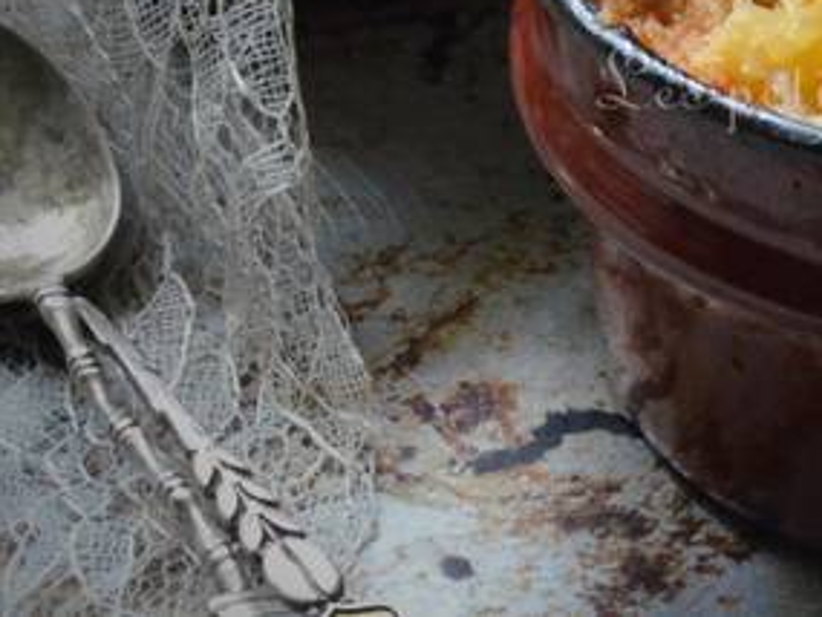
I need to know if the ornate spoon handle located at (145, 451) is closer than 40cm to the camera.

no

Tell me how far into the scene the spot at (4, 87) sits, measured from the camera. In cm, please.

around 58.7cm

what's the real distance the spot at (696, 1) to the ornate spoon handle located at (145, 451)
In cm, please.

around 7.5cm

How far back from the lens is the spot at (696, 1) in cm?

around 55.8cm

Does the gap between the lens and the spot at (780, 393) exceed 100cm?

no

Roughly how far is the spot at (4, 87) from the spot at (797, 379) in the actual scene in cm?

around 10.5cm

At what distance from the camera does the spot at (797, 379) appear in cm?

around 54.0cm

